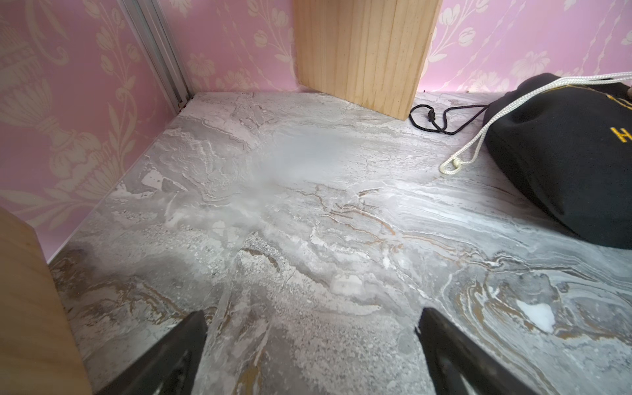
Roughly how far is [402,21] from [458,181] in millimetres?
176

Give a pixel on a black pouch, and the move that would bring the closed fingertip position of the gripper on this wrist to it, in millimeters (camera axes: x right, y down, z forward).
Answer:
[565, 164], offset (170, -69, 54)

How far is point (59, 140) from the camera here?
24.2 centimetres

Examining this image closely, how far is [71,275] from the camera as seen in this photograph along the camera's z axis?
0.179 metres

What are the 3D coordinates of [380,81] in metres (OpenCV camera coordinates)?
(0.090, -0.142, 0.299)

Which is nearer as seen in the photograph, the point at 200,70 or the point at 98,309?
the point at 98,309

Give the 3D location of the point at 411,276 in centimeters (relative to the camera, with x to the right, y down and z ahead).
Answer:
(7.5, 5.9, 17.0)

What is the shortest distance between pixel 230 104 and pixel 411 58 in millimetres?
265

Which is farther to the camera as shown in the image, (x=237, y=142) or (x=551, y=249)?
(x=237, y=142)

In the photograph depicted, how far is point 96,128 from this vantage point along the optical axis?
279 mm

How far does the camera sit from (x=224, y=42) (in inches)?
14.40

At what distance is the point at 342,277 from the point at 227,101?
0.322 meters

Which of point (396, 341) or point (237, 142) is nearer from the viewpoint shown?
point (396, 341)

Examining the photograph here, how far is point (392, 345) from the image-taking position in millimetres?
142

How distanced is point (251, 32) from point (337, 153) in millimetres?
248

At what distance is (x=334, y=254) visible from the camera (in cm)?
18.4

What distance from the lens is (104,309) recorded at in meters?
0.161

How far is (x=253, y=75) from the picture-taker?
1.301ft
